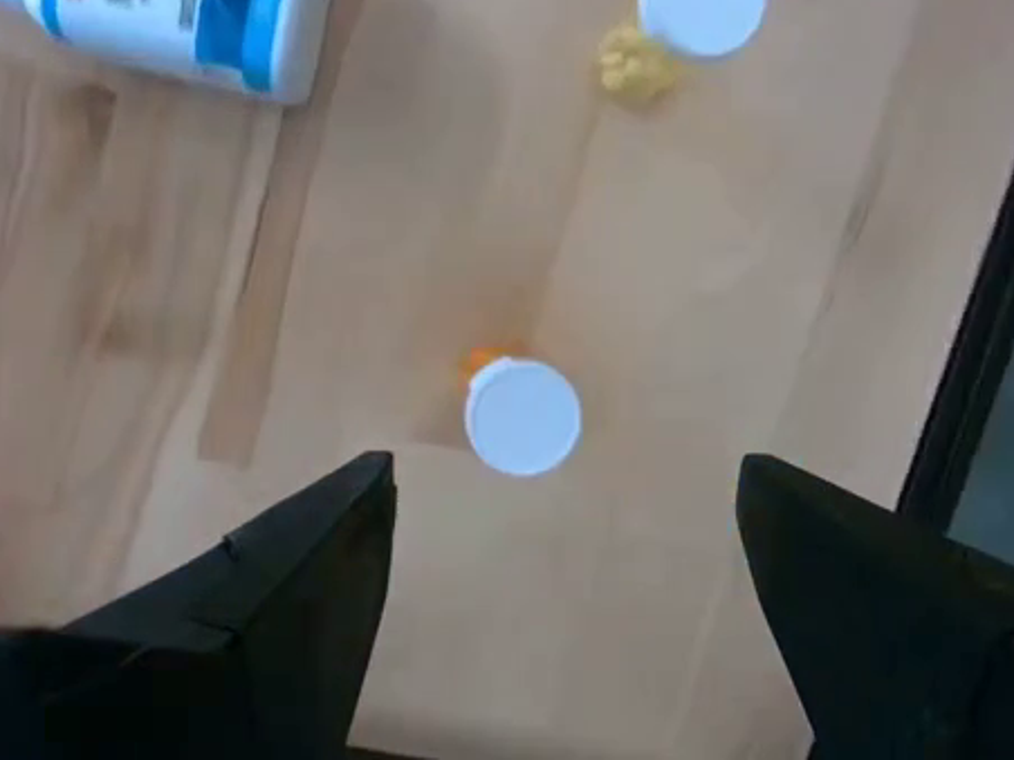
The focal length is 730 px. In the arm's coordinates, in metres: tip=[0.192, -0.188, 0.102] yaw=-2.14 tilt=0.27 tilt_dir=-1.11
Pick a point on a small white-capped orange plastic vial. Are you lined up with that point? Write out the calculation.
Small white-capped orange plastic vial: at (517, 411)
Spot straight below the gripper: (528, 419)
Offset right in the image: about -0.002 m
Offset up in the image: about 0.002 m
Image right, in the arm's axes = (cos(yaw), sin(yaw)) = (cos(-2.14), sin(-2.14)) = (-0.539, -0.842)
Image up, in the arm's axes = (-sin(yaw), cos(yaw)) = (0.842, -0.539)
Move = offset right * image right + offset up * image up = -0.002 * (-0.539, -0.842) + 0.002 * (0.842, -0.539) = (0.003, 0.001) m
New position = tip + move = (0.192, -0.188) + (0.003, 0.001) = (0.195, -0.187) m
Length of the move = sqrt(0.003^2 + 0.001^2) = 0.003 m
Lined up (within 0.02 m)? 0.003 < 0.02, so yes
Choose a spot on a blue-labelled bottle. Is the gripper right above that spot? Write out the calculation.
Blue-labelled bottle: at (155, 5)
Spot straight below the gripper: (528, 419)
Offset right in the image: about -0.081 m
Offset up in the image: about 0.094 m
Image right, in the arm's axes = (cos(yaw), sin(yaw)) = (cos(-2.14), sin(-2.14)) = (-0.539, -0.842)
Image up, in the arm's axes = (-sin(yaw), cos(yaw)) = (0.842, -0.539)
Move = offset right * image right + offset up * image up = -0.081 * (-0.539, -0.842) + 0.094 * (0.842, -0.539) = (0.123, 0.018) m
New position = tip + move = (0.192, -0.188) + (0.123, 0.018) = (0.315, -0.170) m
Length of the move = sqrt(0.123^2 + 0.018^2) = 0.124 m
Lined up (within 0.02 m)? 0.124 >= 0.02, so no
